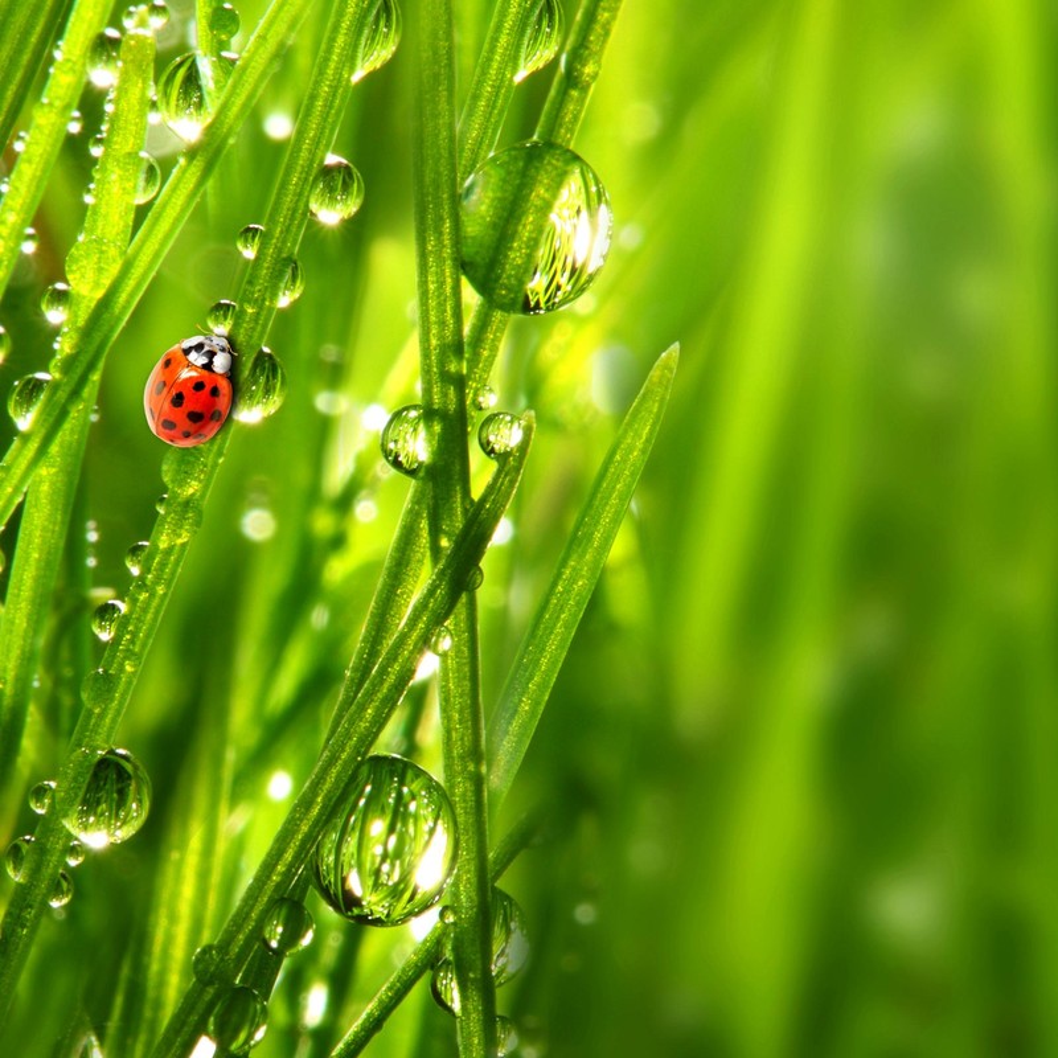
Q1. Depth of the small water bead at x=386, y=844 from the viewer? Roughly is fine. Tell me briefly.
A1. Close to 8 cm.

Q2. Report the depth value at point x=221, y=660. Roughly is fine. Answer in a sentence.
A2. The camera is 11 cm from point x=221, y=660.

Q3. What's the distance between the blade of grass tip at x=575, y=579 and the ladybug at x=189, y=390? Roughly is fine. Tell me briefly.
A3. Roughly 3 cm in a straight line.

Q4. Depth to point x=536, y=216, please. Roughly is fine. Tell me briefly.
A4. 8 cm from the camera.

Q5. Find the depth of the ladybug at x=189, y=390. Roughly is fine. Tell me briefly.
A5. 10 cm from the camera.

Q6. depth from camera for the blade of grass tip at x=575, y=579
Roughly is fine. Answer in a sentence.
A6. I'd say 9 cm.

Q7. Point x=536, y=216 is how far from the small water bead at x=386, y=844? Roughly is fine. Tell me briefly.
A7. 3 cm or so.

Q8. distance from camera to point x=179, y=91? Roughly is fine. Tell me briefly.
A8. Looks like 9 cm.

